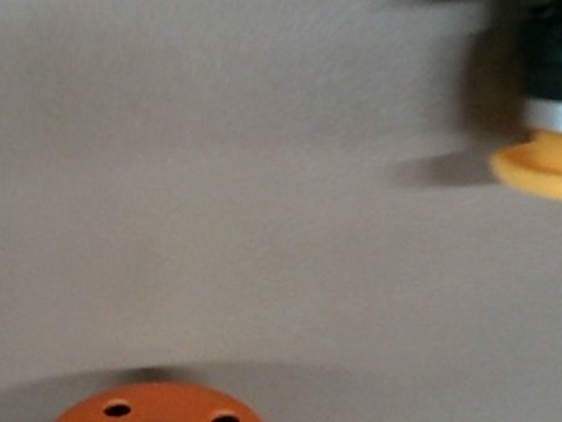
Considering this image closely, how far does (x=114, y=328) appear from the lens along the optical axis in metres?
0.158

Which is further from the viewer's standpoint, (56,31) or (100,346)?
(100,346)

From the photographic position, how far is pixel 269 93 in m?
0.148

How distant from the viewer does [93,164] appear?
144 millimetres

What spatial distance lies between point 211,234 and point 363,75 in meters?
0.044

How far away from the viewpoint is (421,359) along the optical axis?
0.180 m

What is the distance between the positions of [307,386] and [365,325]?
2.0 centimetres

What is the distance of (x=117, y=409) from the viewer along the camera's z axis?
0.148 m

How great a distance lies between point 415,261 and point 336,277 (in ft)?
0.060

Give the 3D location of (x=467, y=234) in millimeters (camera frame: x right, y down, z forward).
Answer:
(41, 6, 170)

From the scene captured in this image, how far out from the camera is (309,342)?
0.171 m

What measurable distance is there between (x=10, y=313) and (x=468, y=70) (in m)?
0.107

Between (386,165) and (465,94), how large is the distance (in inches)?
0.83

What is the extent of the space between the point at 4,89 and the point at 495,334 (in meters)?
0.124

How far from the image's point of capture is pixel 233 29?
14.2 cm

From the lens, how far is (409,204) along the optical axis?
6.46 inches

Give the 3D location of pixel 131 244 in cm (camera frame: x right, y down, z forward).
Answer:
(-3.1, 0.7, 15.2)

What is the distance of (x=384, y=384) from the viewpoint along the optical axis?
0.590 ft

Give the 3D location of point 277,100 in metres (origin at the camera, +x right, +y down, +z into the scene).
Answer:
(-0.001, -0.021, 0.149)
